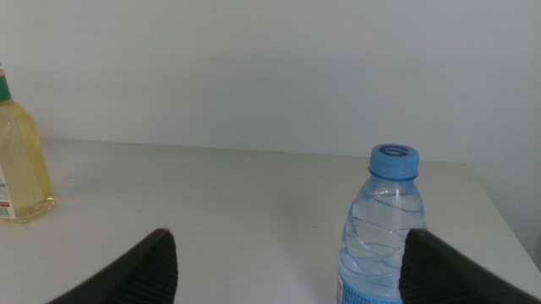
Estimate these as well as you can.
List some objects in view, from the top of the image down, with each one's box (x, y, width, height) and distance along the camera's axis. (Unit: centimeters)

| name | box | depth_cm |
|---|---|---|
| yellow liquid bottle | [0, 69, 56, 154] | 46.2 |
| clear plastic water bottle | [336, 144, 90, 160] | 24.6 |

